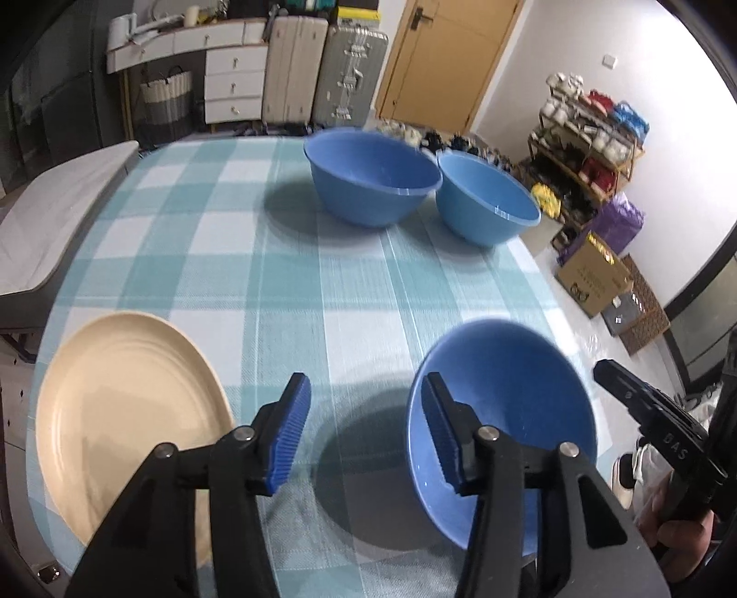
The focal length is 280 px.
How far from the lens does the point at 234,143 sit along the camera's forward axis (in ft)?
1.394

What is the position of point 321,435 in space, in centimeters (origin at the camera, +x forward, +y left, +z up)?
(20.1, 3.4, -10.0)

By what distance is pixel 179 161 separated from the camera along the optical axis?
0.365 metres

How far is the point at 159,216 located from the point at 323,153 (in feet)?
0.768

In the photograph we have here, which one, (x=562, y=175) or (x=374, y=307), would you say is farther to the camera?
(x=562, y=175)

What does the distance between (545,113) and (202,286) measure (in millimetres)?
1913

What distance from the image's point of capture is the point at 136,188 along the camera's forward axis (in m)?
0.307

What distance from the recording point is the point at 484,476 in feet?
0.199

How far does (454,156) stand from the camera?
1.227 feet

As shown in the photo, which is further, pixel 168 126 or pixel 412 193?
pixel 168 126

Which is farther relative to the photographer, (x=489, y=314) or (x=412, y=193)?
(x=489, y=314)

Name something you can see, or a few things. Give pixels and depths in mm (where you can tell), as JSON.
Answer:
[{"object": "small blue bowl", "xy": [507, 414], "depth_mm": 216}, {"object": "table", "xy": [277, 258], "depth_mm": 290}, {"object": "cream plate", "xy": [125, 414]}]

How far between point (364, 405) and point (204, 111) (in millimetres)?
1803

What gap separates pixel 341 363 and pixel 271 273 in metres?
0.118

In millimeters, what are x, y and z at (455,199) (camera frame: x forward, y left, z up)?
(317, -110, 130)

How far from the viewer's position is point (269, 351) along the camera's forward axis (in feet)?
0.754

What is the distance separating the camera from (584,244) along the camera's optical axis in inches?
39.87

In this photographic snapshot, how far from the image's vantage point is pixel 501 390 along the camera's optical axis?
21.7 cm
